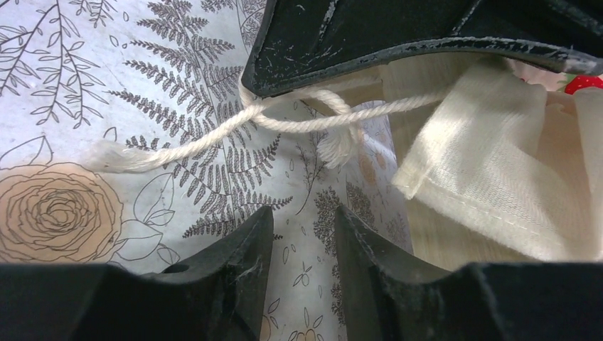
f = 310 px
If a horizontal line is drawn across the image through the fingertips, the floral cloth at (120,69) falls above it.
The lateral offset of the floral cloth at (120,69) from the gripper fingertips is 0.079 meters to the left.
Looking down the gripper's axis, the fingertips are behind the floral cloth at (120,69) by 0.038 meters.
